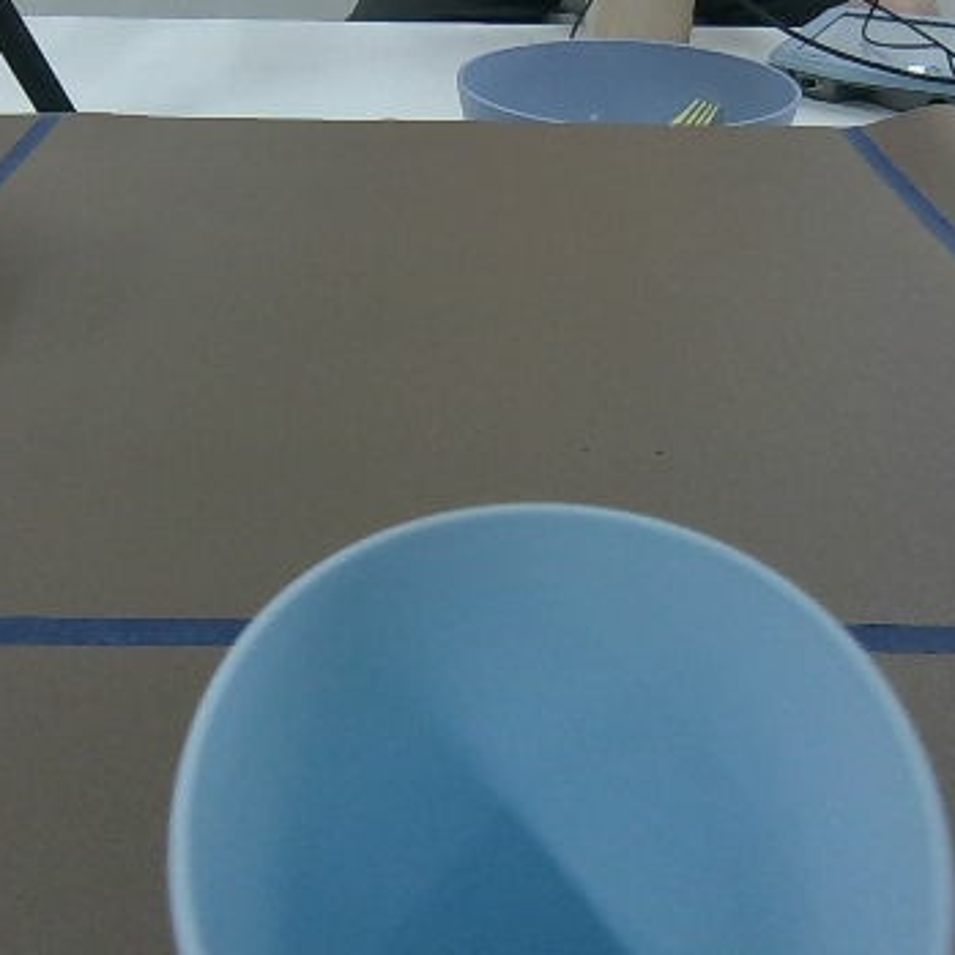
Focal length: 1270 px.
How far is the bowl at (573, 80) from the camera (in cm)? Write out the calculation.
Actual size ~ 19.7 cm
Edge pixels: (458, 78), (797, 85)
Size in pixels = sqrt((797 - 458)**2 + (85 - 78)**2) = 339 px
Distance = focal length * actual size / size in pixels = 1270 * 19.7 / 339 = 73.8 cm
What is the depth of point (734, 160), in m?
0.596
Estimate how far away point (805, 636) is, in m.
0.155
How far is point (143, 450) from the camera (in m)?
0.362
